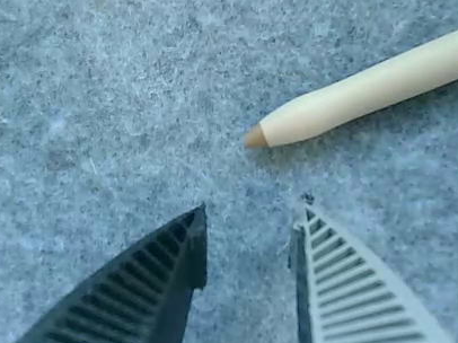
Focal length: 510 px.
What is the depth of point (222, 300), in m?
0.161
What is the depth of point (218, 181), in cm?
16.5
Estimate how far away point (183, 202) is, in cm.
16.6
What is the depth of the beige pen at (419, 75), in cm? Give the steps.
Actual span ≈ 1.3 cm
Endpoints: (409, 51), (426, 91)
Apparent span = √((426 - 409)² + (91 - 51)²) = 43 px
Distance = focal length × actual span / apparent span = 510 × 1.3 / 43 = 15.4 cm
